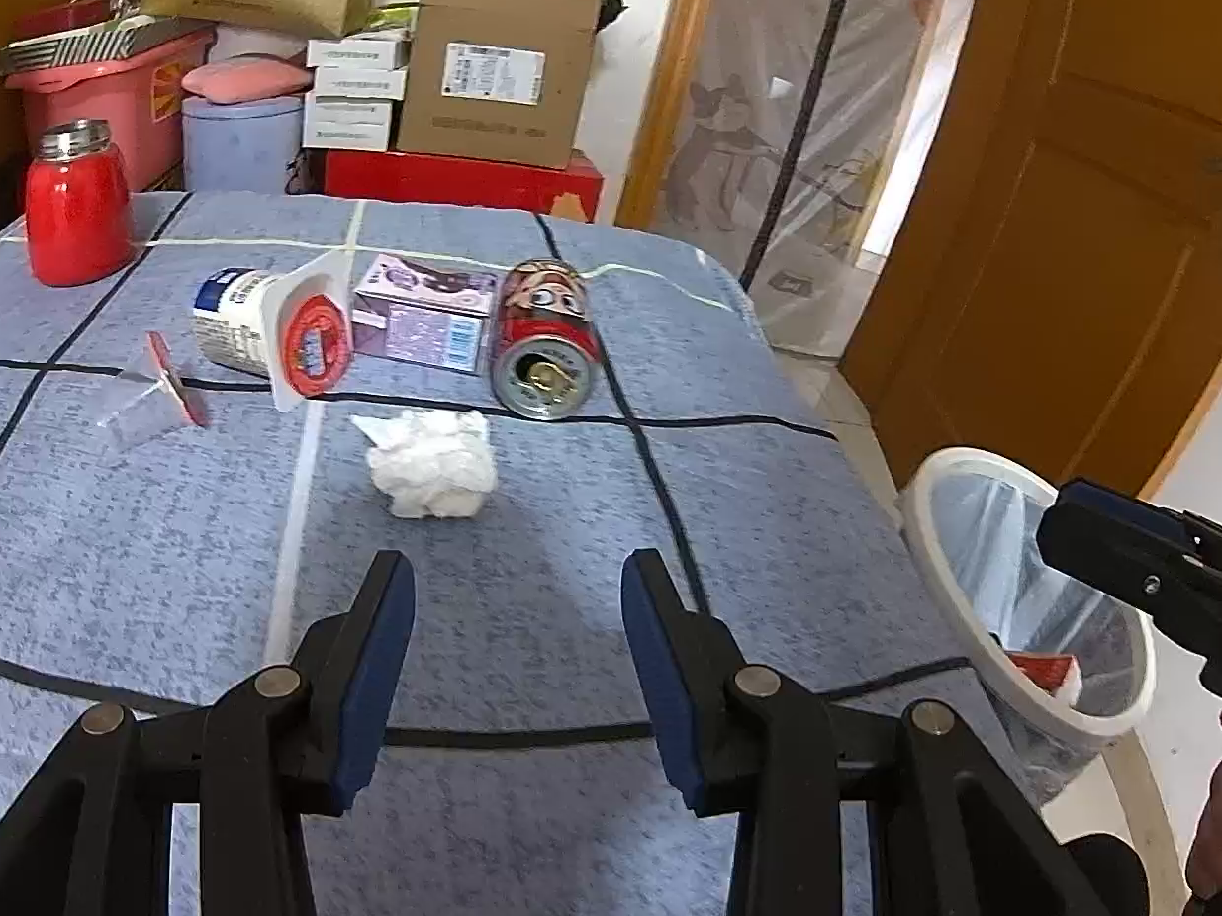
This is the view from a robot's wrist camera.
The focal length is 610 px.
Q1. How far is it from the red-ringed lid at [317, 347] over to the small purple carton at [422, 319], in cm? Reply in plain English.
A1. The small purple carton lies at a distance from the red-ringed lid of about 5.6 centimeters.

Q2. How far into the scene is the red-ringed lid, counting from the camera, in cm? Reply in plain English.
A2. Looking through the camera, the red-ringed lid is about 27.1 centimeters away.

Q3. How far is the red flask from where the picture was taken, in cm? Reply in plain English.
A3. The distance between the lens and the red flask is 29.5 centimeters.

Q4. distance camera the white lined bin
Answer in cm. Reply in plain English.
A4. In this image, the depth of the white lined bin is roughly 34.9 centimeters.

Q5. Of the blue checked table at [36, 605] and the red disc, which lies nearer to the camera? Reply in plain English.
A5. In the comparison between the blue checked table and the red disc, the closer to the camera is the blue checked table.

Q6. Which of the crumpled white tissue and the small purple carton is at the front, depth-wise? Reply in plain English.
A6. Between the crumpled white tissue and the small purple carton, the one more in the foreground is the crumpled white tissue.

